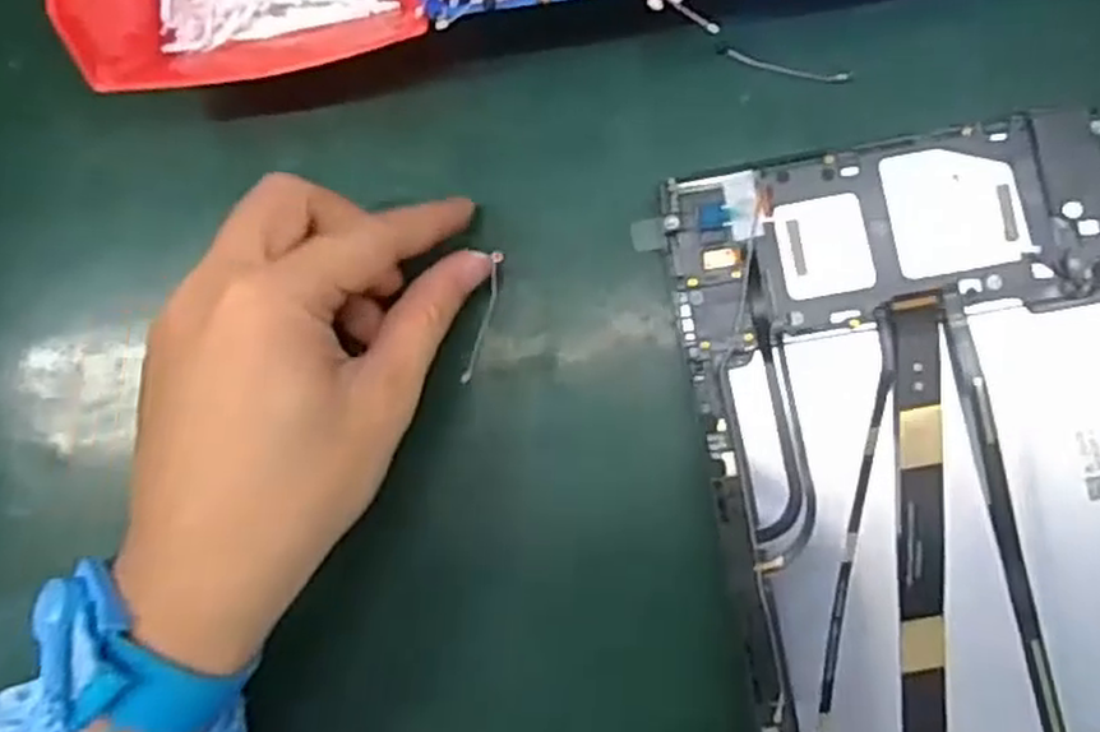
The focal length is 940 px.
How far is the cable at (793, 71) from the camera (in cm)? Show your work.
Edge pixels: (716, 53), (850, 81)
True size ~ 5.0 cm
Apparent size = sqrt((850 - 716)**2 + (81 - 53)**2) = 137 px
Distance = focal length * true size / apparent size = 940 * 5.0 / 137 = 34.3 cm
